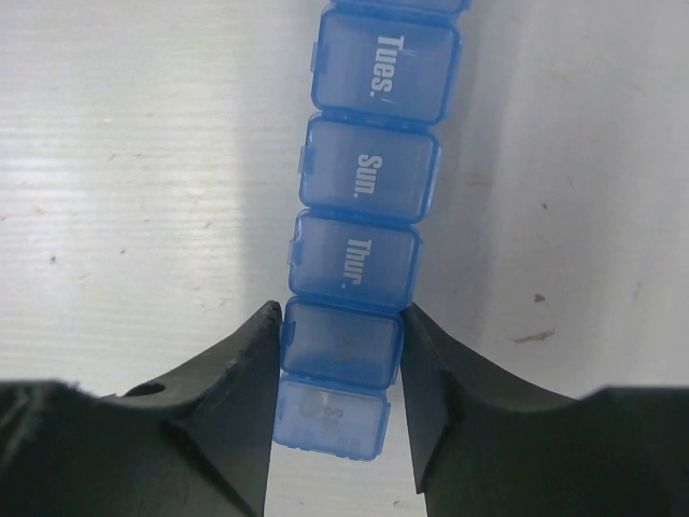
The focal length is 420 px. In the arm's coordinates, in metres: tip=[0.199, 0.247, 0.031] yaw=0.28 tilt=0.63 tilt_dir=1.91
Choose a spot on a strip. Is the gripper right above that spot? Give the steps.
Strip: pixel (361, 259)
Spot straight below the gripper: (342, 311)
Error right in the image ~ 0.007 m
Error up in the image ~ 0.023 m
Image right, in the arm's axes = (cos(yaw), sin(yaw)) = (cos(0.28), sin(0.28)) = (0.961, 0.276)
Image up, in the arm's axes = (-sin(yaw), cos(yaw)) = (-0.276, 0.961)
Move = error right * image right + error up * image up = 0.007 * (0.961, 0.276) + 0.023 * (-0.276, 0.961) = (0.000, 0.024) m
New position = tip + move = (0.199, 0.247) + (0.000, 0.024) = (0.199, 0.271) m
Length of the move = sqrt(0.000**2 + 0.024**2) = 0.024 m
Lined up (within 0.02 m)? 0.024 >= 0.02, so no
